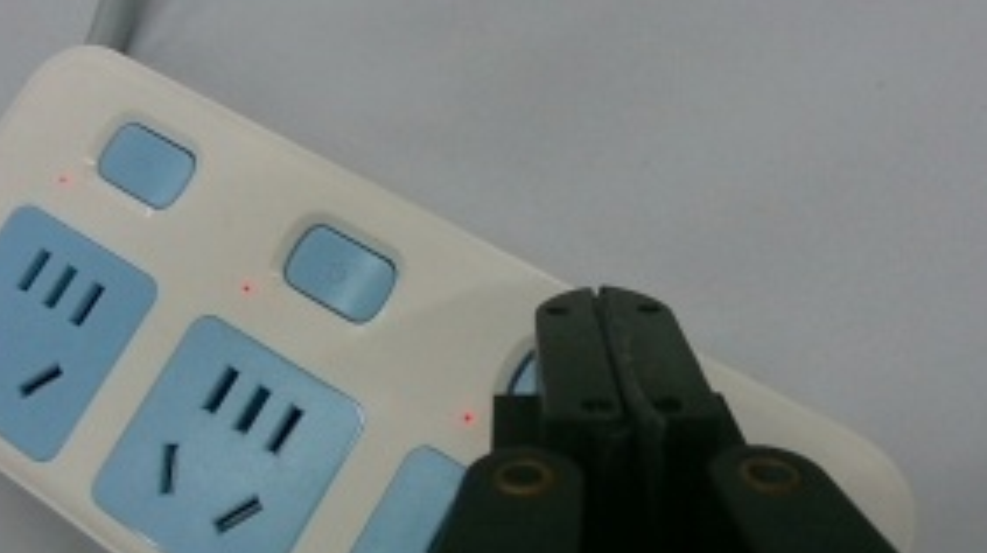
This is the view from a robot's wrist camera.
What distance is the white power strip at x=211, y=341 from the camera at? In inches, please. Roughly is fine.
5
i need the depth for the blue button at x=145, y=166
In inches, please. Roughly is fine.
5
